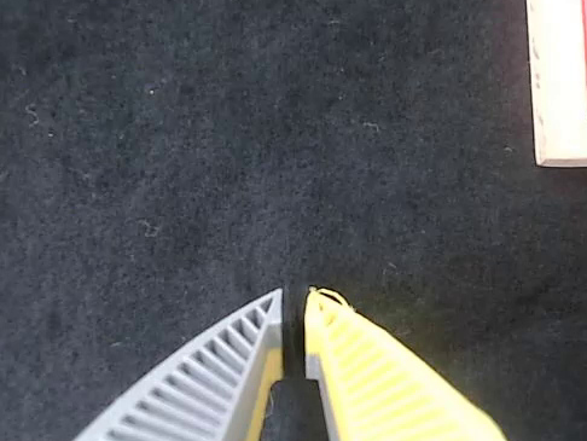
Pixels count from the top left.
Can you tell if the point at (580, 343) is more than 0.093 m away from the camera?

yep

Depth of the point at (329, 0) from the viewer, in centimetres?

14.4 cm

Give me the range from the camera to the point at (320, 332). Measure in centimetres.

11.4 cm

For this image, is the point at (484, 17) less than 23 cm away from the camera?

yep

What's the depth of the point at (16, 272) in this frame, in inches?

5.9 in

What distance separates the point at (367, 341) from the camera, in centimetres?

10.8 cm

